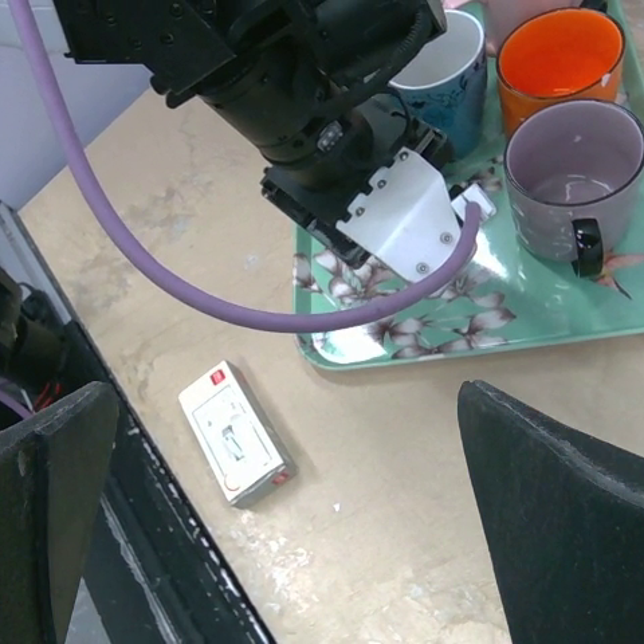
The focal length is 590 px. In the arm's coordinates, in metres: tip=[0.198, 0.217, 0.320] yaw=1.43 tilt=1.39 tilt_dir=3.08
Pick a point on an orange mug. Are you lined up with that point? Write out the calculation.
Orange mug: pixel (564, 50)
Where the gripper would land if lowered straight down: (464, 543)
Offset right in the image ~ 0.135 m
Offset up in the image ~ 0.351 m
Image right, in the arm's axes = (cos(yaw), sin(yaw)) = (cos(1.43), sin(1.43)) = (0.140, 0.990)
Image up, in the arm's axes = (-sin(yaw), cos(yaw)) = (-0.990, 0.140)
Move = offset right * image right + offset up * image up = 0.135 * (0.140, 0.990) + 0.351 * (-0.990, 0.140) = (-0.329, 0.183) m
New position = tip + move = (0.198, 0.217) + (-0.329, 0.183) = (-0.131, 0.400) m
Distance to move = sqrt((-0.329)**2 + 0.183**2) = 0.376 m
Lined up (within 0.02 m)? 0.376 >= 0.02, so no
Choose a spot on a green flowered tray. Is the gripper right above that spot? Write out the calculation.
Green flowered tray: pixel (517, 305)
Where the gripper would land if lowered straight down: (464, 543)
Offset right in the image ~ 0.064 m
Offset up in the image ~ 0.171 m
Image right, in the arm's axes = (cos(yaw), sin(yaw)) = (cos(1.43), sin(1.43)) = (0.140, 0.990)
Image up, in the arm's axes = (-sin(yaw), cos(yaw)) = (-0.990, 0.140)
Move = offset right * image right + offset up * image up = 0.064 * (0.140, 0.990) + 0.171 * (-0.990, 0.140) = (-0.160, 0.087) m
New position = tip + move = (0.198, 0.217) + (-0.160, 0.087) = (0.038, 0.304) m
Distance to move = sqrt((-0.160)**2 + 0.087**2) = 0.182 m
Lined up (within 0.02 m)? 0.182 >= 0.02, so no
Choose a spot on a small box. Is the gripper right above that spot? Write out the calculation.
Small box: pixel (244, 450)
Where the gripper would land if lowered straight down: (464, 543)
Offset right in the image ~ -0.154 m
Offset up in the image ~ 0.073 m
Image right, in the arm's axes = (cos(yaw), sin(yaw)) = (cos(1.43), sin(1.43)) = (0.140, 0.990)
Image up, in the arm's axes = (-sin(yaw), cos(yaw)) = (-0.990, 0.140)
Move = offset right * image right + offset up * image up = -0.154 * (0.140, 0.990) + 0.073 * (-0.990, 0.140) = (-0.094, -0.142) m
New position = tip + move = (0.198, 0.217) + (-0.094, -0.142) = (0.104, 0.075) m
Distance to move = sqrt((-0.094)**2 + (-0.142)**2) = 0.170 m
Lined up (within 0.02 m)? 0.170 >= 0.02, so no
